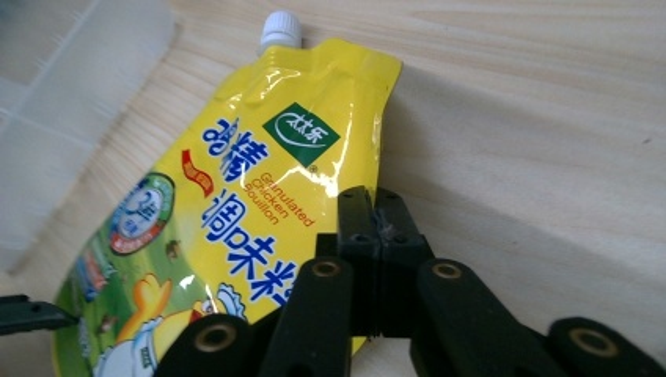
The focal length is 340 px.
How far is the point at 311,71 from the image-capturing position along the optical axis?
15.6 centimetres

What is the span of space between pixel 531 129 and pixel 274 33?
0.125 m

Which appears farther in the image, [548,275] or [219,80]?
[219,80]

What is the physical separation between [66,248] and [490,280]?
9.52 inches

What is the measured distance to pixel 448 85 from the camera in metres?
0.137

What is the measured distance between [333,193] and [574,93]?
0.293 ft

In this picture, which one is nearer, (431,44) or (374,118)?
(374,118)

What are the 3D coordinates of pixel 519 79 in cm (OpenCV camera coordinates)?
(6.9, -4.1, 12.6)

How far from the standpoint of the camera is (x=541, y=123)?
11.7 cm

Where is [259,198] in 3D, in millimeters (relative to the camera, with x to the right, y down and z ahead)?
(-29, 4, 135)

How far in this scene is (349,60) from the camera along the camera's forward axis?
13.6 cm

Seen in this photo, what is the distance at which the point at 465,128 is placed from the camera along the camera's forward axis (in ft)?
0.420

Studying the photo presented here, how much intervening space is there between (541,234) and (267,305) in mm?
89

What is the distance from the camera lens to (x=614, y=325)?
0.299 feet

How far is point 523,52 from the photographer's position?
129 millimetres

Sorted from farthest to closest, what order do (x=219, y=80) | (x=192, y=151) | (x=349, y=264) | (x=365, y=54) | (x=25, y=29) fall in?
(x=25, y=29)
(x=219, y=80)
(x=192, y=151)
(x=365, y=54)
(x=349, y=264)

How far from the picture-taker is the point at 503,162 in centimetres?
11.8
